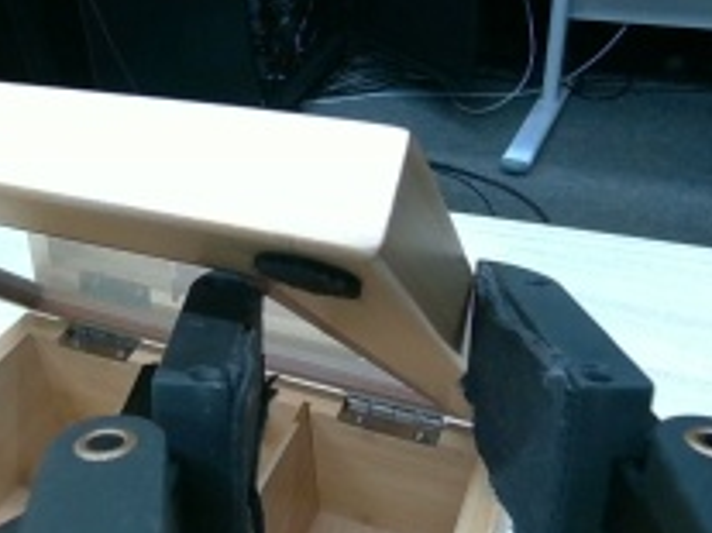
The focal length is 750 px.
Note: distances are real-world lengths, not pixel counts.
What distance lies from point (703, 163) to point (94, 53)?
148.2cm

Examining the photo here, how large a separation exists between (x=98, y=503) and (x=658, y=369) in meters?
0.392

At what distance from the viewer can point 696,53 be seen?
229.5 cm

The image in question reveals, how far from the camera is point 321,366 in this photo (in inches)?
11.69

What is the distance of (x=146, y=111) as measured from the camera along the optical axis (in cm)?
8.6

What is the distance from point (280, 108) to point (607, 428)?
2042mm

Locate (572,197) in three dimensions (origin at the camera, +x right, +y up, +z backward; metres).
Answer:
(0.500, 0.159, -1.777)

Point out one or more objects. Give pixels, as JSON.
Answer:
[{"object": "lid", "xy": [8, 153]}]

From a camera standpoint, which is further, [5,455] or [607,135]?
[607,135]

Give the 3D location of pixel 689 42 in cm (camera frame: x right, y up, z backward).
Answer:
(98.9, 66.6, -229.7)

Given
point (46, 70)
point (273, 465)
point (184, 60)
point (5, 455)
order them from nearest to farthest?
point (273, 465), point (5, 455), point (46, 70), point (184, 60)

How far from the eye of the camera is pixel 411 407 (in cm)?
28.6

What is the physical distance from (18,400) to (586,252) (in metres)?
0.351

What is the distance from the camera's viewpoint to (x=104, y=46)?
5.612ft

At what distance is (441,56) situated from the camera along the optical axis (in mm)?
2130

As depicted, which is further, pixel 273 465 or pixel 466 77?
pixel 466 77

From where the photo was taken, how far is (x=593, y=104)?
7.079ft

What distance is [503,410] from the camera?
9.1cm
